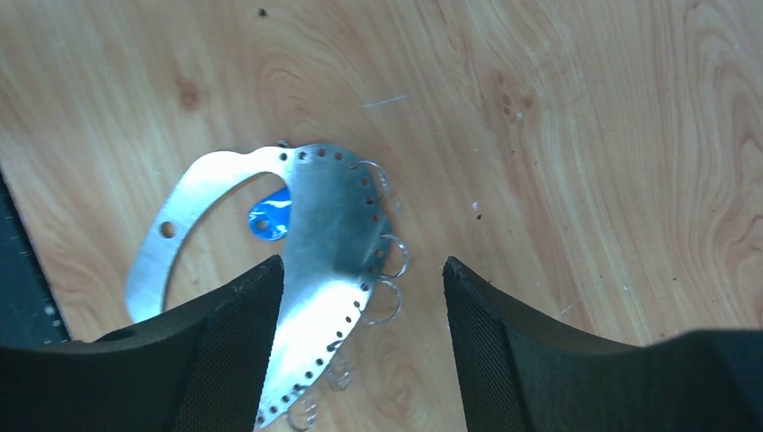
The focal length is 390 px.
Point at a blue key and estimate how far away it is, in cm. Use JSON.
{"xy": [268, 213], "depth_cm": 20.5}
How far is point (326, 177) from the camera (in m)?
0.201
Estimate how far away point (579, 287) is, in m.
0.200
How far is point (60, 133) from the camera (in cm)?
21.0
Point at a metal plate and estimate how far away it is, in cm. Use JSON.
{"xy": [335, 247], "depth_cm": 20.4}
